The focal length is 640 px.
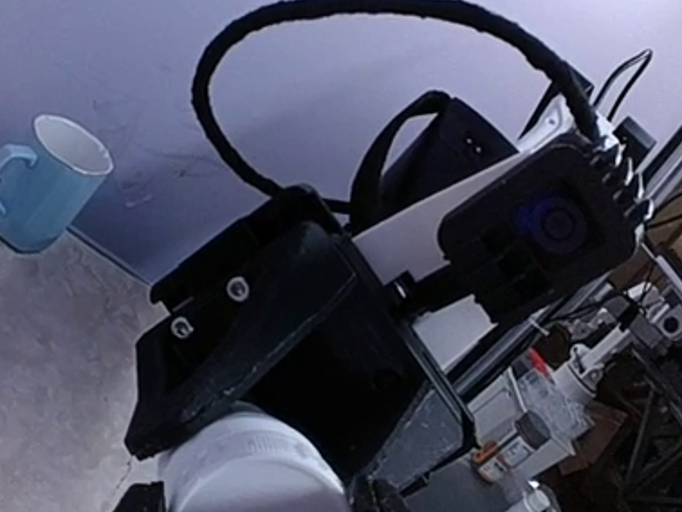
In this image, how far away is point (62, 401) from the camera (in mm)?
447

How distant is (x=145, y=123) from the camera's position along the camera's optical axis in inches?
25.96

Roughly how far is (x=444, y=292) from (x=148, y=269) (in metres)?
0.603

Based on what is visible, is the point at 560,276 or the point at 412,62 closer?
the point at 560,276

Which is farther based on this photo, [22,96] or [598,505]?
[598,505]

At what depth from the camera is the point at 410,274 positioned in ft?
0.650

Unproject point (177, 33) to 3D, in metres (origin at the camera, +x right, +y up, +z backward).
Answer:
(-0.167, 0.231, -0.619)

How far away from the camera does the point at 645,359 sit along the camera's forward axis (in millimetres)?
3839

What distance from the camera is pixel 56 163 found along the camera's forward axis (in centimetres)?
48.0

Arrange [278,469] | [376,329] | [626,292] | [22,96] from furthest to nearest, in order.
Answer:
[626,292], [22,96], [376,329], [278,469]

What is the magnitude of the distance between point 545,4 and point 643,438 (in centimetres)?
374.9

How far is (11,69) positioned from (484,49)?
521 mm

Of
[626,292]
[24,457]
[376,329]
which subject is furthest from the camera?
[626,292]

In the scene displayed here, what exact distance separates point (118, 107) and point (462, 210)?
0.576m

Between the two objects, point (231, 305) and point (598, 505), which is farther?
point (598, 505)

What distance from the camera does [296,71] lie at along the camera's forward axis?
25.46 inches

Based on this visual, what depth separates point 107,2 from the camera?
0.596 meters

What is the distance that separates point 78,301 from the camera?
1.797ft

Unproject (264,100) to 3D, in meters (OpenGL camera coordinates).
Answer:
(-0.080, 0.165, -0.658)

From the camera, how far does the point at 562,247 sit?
6.07 inches

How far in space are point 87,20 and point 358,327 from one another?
1.867 ft

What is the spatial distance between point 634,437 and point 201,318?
4.114 meters

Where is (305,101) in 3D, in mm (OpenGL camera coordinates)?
(-36, 163, -662)
